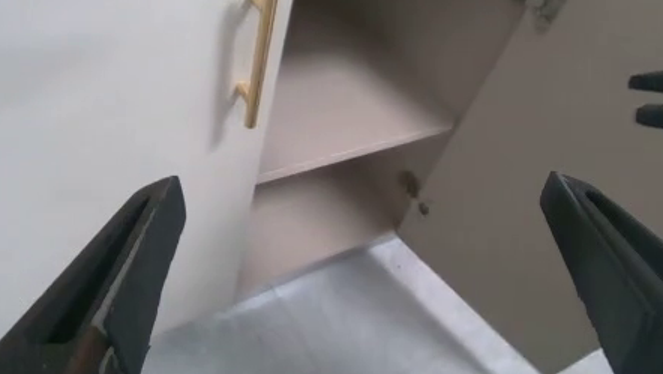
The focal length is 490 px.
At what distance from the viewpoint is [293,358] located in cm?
87.0

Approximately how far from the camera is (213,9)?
388 millimetres

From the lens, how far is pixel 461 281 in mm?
879

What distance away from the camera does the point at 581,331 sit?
72.5 centimetres

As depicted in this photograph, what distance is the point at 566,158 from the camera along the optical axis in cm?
66.0

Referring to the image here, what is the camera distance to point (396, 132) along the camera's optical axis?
71.4 centimetres

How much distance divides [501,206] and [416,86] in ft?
0.779

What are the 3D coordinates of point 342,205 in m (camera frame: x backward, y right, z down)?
(-0.952, 0.022, 0.035)

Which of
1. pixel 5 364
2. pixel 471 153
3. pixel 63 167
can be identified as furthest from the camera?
pixel 471 153

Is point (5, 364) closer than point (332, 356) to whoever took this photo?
Yes

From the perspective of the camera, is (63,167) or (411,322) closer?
(63,167)

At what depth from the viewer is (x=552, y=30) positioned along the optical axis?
2.049ft

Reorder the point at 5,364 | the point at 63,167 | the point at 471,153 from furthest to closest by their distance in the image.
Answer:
the point at 471,153, the point at 63,167, the point at 5,364

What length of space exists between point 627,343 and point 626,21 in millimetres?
589

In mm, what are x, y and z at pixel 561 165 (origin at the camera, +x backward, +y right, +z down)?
(-665, 313, -28)

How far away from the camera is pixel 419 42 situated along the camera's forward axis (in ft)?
2.624

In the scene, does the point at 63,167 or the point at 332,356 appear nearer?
the point at 63,167

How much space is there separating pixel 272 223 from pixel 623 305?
0.804 meters

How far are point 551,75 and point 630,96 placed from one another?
102 millimetres

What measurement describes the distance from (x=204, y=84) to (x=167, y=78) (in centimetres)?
3.7

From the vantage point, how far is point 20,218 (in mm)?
436

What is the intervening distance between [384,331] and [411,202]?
0.262 m

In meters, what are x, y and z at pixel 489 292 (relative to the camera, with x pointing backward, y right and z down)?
(-0.836, 0.274, 0.182)
